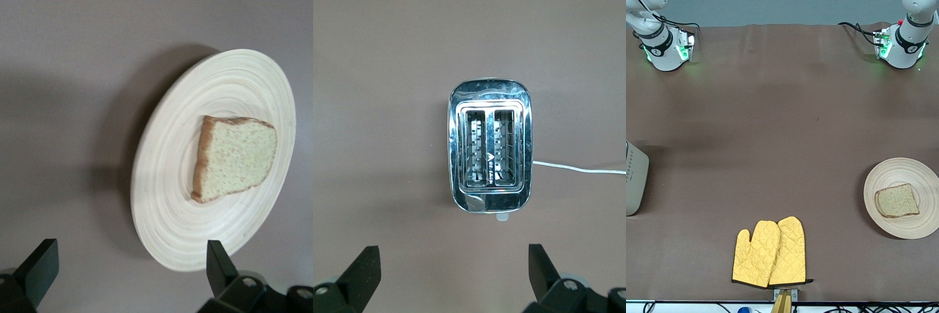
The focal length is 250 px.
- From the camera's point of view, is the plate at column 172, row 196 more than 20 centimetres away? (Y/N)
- Y
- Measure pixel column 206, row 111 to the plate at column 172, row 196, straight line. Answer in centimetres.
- approximately 11.8 centimetres
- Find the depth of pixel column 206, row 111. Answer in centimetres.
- approximately 32.5 centimetres
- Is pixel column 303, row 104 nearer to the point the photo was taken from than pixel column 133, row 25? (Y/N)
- N
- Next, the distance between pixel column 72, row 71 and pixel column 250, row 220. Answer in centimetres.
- approximately 36.2 centimetres
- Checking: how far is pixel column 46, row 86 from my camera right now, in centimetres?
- approximately 22.1 centimetres
